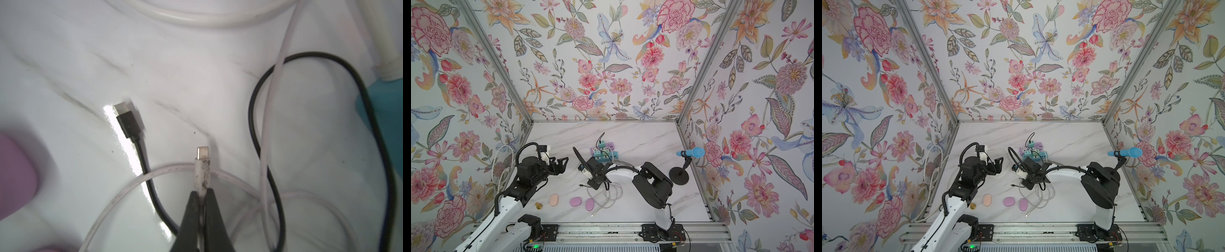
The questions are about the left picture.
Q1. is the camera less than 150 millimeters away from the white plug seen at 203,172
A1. Yep.

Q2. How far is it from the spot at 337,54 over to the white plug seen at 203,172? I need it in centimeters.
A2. 12.3 centimeters.

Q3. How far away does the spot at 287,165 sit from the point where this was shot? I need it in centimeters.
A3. 10.1 centimeters.

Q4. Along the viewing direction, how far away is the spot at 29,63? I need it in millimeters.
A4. 101 millimeters.

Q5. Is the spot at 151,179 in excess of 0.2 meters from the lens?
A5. Nope.

